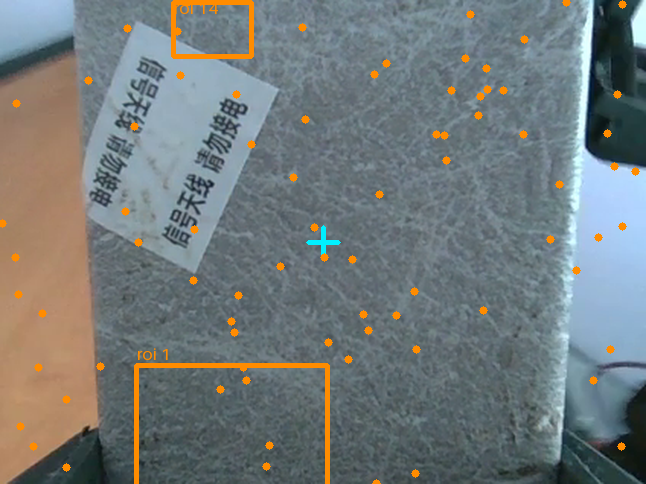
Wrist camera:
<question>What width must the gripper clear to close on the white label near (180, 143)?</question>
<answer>0.7 inches</answer>
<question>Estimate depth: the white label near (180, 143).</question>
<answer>2.8 inches</answer>
